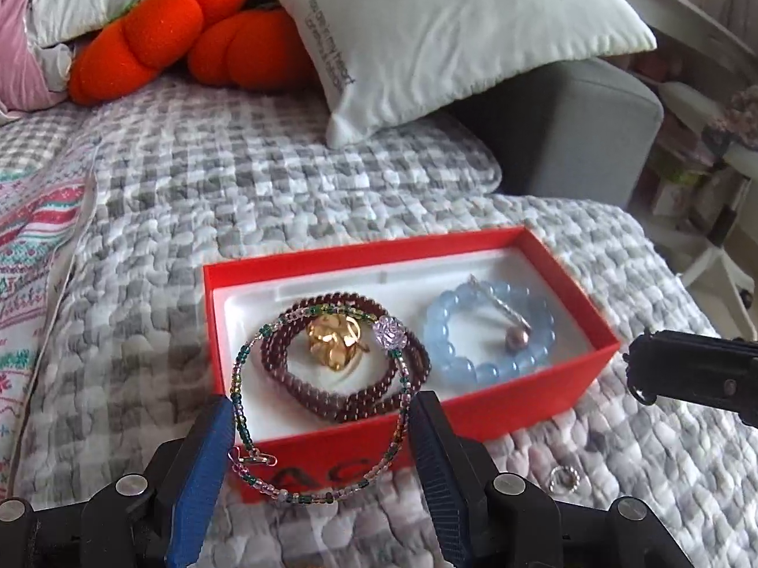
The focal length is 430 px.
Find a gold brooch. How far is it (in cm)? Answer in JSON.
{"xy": [335, 336], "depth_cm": 18.2}
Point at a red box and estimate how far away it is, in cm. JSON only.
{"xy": [331, 456], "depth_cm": 15.1}
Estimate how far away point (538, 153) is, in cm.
39.9
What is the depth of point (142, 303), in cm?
25.1
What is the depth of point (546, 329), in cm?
19.4
